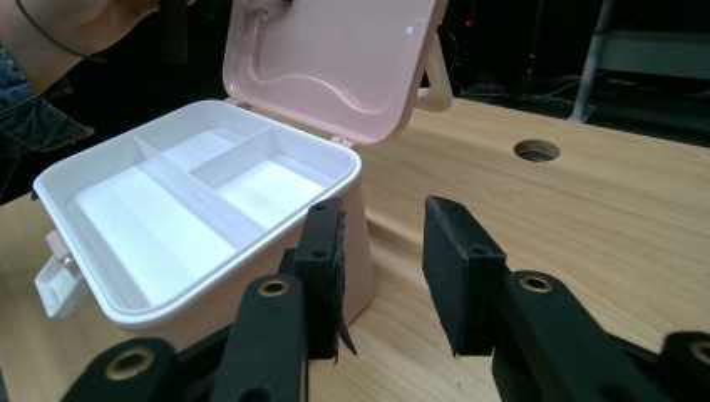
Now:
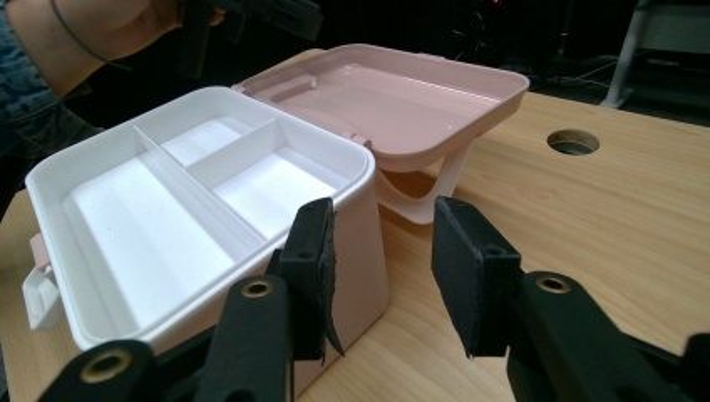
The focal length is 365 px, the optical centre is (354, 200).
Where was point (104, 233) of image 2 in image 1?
[111, 232]
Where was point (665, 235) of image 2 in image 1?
[615, 228]
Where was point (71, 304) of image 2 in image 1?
[96, 284]
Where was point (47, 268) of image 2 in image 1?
[66, 259]
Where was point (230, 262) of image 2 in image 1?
[232, 250]
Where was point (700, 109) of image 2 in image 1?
[656, 125]
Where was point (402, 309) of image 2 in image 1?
[386, 299]
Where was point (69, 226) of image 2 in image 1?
[76, 227]
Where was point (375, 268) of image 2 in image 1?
[362, 260]
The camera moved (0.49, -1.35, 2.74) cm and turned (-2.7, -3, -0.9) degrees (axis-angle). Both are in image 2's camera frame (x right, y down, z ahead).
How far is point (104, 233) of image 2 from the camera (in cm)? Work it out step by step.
In image 1: (111, 232)
Lens distortion: small
Corrected for the turn = (111, 232) rotated by (2.7, 3, 0.9) degrees = (138, 210)
Disparity in x = 138 − 104 = 34 px
Pixels from centre = 138 − 354 = -216 px
Depth = (focal length × move right − pixels from centre × move ahead) ÷ disparity = (365 × 0.49 − (-216) × 2.74) ÷ 34 = (178.85 − (-591.84)) ÷ 34 = 770.69 ÷ 34 = 22.7 cm
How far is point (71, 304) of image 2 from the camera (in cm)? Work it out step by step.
In image 1: (96, 284)
Lens distortion: small
Corrected for the turn = (96, 284) rotated by (2.7, 3, 0.9) degrees = (125, 260)
Disparity in x = 125 − 71 = 54 px
Pixels from centre = 125 − 354 = -229 px
Depth = (focal length × move right − pixels from centre × move ahead) ÷ disparity = (365 × 0.49 − (-229) × 2.74) ÷ 54 = (178.85 − (-627.46)) ÷ 54 = 806.31 ÷ 54 = 14.9 cm
